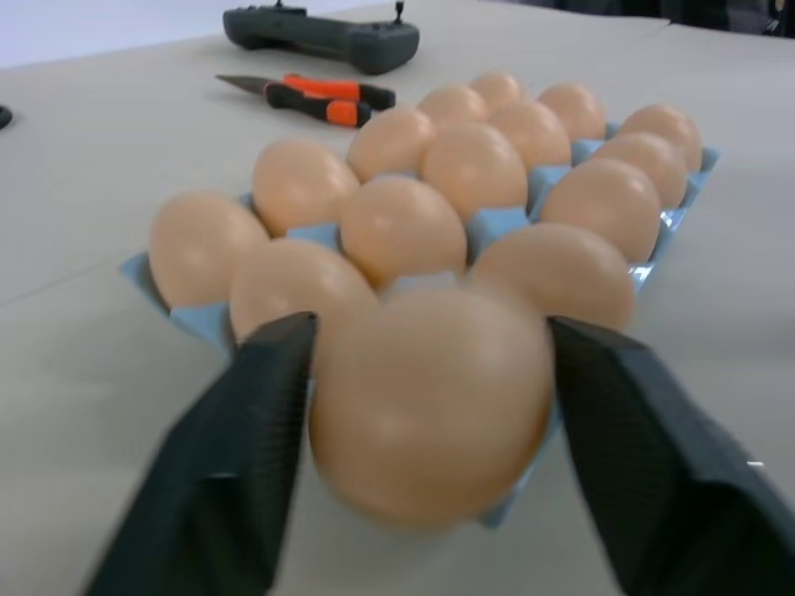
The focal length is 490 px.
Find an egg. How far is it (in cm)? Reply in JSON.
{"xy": [203, 232], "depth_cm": 15.9}
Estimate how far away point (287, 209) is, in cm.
18.4
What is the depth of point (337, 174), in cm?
18.9
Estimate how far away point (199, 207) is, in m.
0.17
